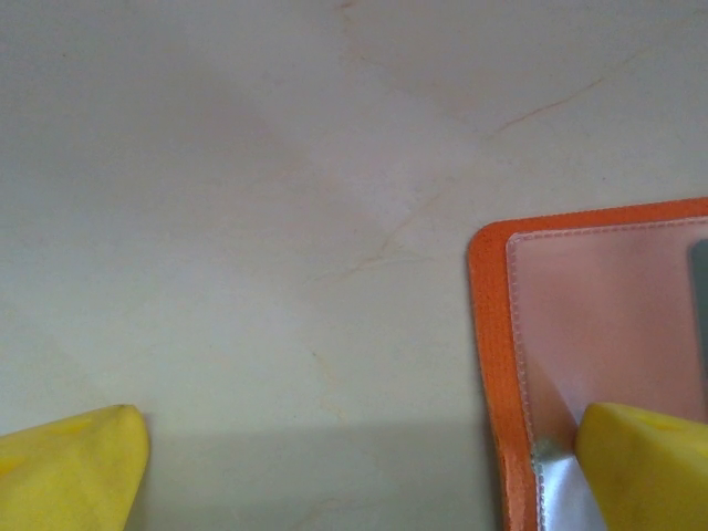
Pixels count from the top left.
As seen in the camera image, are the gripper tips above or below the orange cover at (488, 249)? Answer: below
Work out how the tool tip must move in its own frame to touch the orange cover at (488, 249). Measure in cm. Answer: 2.8 right, 3.4 up and 1.9 forward
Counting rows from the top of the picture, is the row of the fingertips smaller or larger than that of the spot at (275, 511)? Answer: smaller
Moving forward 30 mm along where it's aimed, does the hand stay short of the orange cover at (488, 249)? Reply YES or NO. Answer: NO
